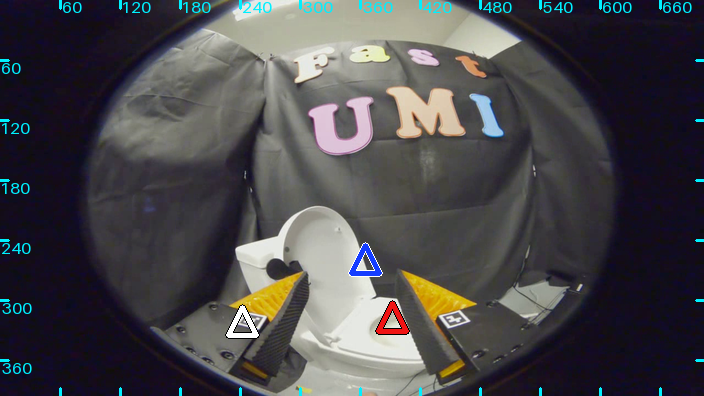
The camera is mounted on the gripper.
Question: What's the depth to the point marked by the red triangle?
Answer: around 18.2 inches

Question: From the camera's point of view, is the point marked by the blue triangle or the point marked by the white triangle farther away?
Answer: the point marked by the blue triangle

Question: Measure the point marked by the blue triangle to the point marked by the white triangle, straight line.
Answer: around 28.8 inches

